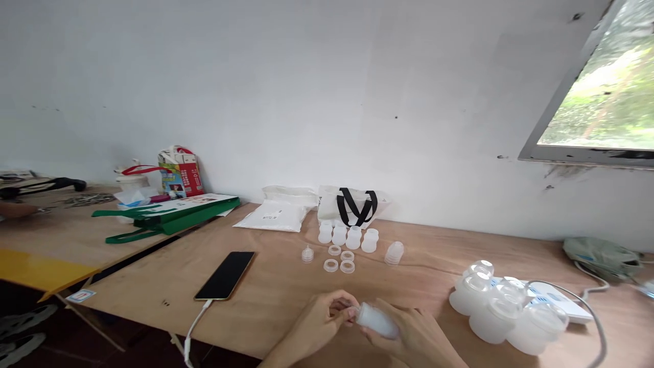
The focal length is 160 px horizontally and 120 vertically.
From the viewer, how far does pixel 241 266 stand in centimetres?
47.7

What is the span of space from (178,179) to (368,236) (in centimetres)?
95.5

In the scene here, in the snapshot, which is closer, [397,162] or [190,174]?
[397,162]

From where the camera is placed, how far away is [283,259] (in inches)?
20.00

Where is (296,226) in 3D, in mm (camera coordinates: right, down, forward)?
(-138, 212, 643)

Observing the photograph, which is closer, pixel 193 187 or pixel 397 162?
pixel 397 162

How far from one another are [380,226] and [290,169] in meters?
0.54

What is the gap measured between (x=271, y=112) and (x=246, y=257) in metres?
0.74

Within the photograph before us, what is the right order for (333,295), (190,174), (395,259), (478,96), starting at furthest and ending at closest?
1. (190,174)
2. (478,96)
3. (395,259)
4. (333,295)

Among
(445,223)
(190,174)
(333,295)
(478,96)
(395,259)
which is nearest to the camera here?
(333,295)

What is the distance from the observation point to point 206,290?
1.317 ft

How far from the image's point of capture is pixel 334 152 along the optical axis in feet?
2.34

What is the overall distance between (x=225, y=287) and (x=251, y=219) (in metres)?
0.34

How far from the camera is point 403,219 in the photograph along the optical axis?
770 mm

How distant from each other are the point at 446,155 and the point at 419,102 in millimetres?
278

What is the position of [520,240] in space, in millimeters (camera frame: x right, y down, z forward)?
(804, 308, 695)

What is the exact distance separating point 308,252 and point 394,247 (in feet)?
0.87

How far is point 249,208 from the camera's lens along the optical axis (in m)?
0.84

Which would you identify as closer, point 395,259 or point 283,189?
point 395,259

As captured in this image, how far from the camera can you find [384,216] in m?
0.78

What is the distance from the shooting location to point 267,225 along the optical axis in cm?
65.2

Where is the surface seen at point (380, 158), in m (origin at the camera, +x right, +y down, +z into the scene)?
(0.206, -0.150, 0.688)

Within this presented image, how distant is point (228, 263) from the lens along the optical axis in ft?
1.59
